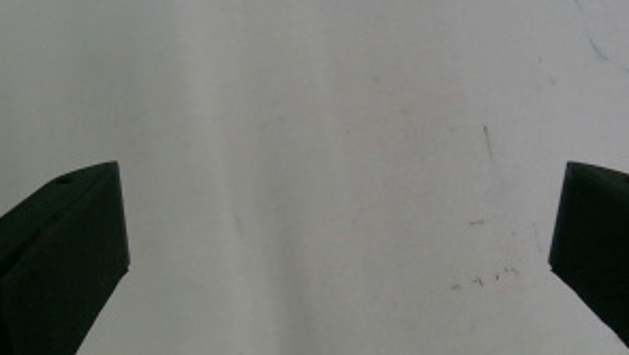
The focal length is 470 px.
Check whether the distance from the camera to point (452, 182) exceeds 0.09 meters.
Yes
